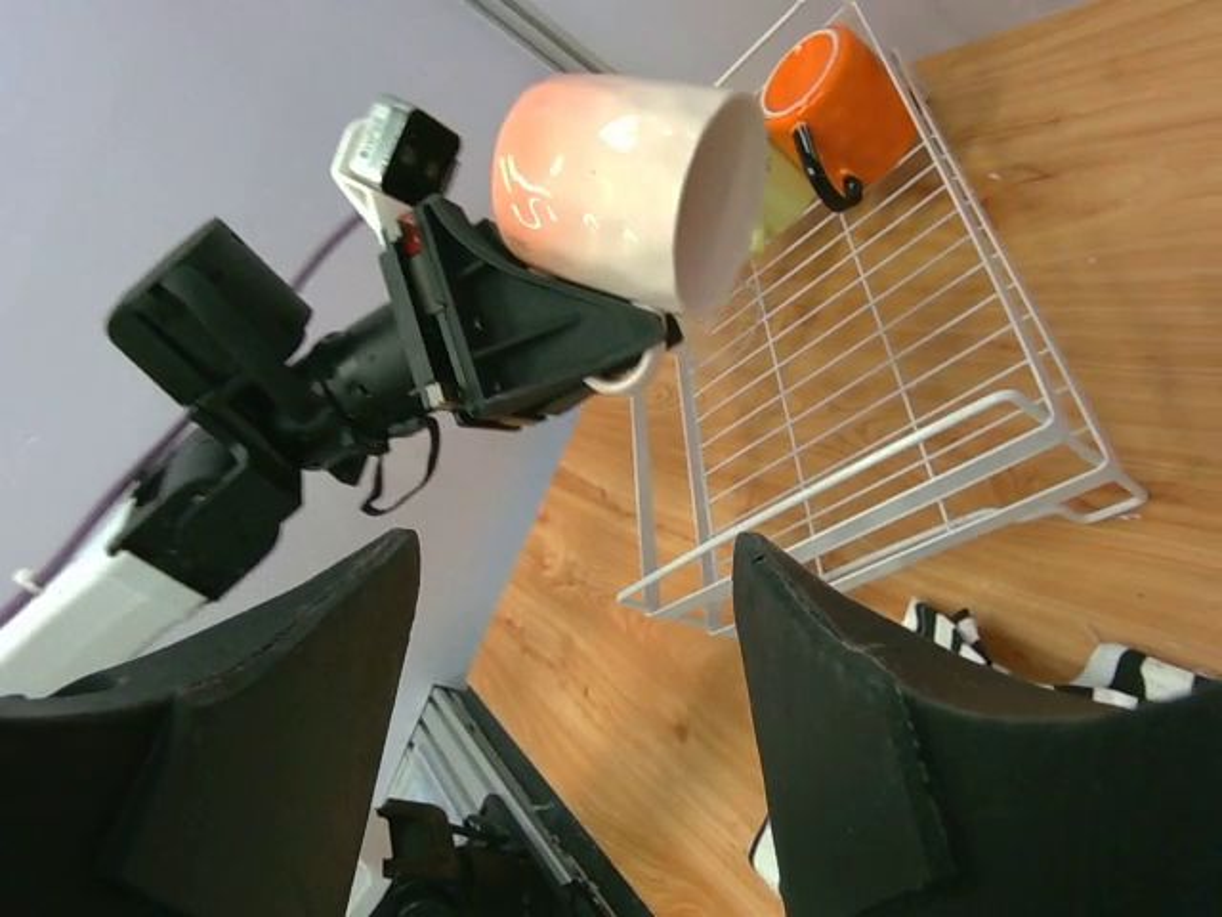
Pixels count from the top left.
Looking at the dusty-pink glazed ceramic mug near <625, 180>, how wide is it in metres?
0.078

Longest side of the dusty-pink glazed ceramic mug near <625, 180> — how long in metres?
0.110

Distance of the rack near <884, 409> relative to the black-and-white striped cloth near <1121, 677> in metres?
0.228

Which is at less depth: the rack near <884, 409> or the black-and-white striped cloth near <1121, 677>?
black-and-white striped cloth

Checking: how far is the dusty-pink glazed ceramic mug near <625, 180> from my camera right now in metres?
0.267

